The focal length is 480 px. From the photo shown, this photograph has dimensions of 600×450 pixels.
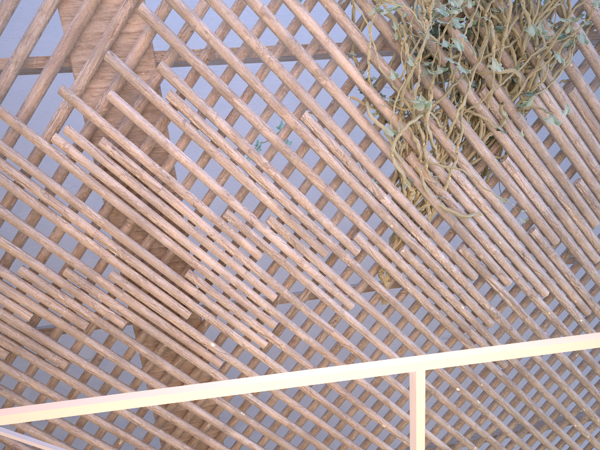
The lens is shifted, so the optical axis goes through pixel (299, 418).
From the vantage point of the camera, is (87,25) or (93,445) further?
(93,445)

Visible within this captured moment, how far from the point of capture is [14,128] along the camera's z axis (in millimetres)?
1399

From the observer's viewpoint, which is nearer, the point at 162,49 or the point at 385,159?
the point at 385,159

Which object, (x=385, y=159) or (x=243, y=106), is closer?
(x=243, y=106)

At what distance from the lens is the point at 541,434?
2.26 m

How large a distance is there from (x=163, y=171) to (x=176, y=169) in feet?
5.01

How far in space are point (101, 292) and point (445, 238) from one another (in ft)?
4.21

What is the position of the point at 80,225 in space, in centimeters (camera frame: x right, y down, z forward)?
(-69, -61, 152)

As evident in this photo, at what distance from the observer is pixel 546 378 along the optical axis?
12.0 feet

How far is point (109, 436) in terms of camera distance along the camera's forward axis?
345 cm

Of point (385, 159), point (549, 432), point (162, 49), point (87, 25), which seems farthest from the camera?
point (549, 432)

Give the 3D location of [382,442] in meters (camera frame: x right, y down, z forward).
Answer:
(0.36, 0.10, 2.08)

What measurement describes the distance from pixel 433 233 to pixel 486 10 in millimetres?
659

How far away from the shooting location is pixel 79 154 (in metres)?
1.46

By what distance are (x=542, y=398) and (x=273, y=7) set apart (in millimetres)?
3183

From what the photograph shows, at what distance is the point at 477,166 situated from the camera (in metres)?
1.80

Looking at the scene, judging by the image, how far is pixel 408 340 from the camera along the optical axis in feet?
6.32

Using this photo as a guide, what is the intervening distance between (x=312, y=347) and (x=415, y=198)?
655mm

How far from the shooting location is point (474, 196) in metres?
1.77

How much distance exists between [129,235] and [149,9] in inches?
24.6

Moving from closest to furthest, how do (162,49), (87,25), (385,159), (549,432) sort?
(87,25)
(385,159)
(162,49)
(549,432)

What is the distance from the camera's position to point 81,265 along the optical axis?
1567mm

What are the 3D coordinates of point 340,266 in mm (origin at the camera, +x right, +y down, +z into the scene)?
(268, -1001, 3175)
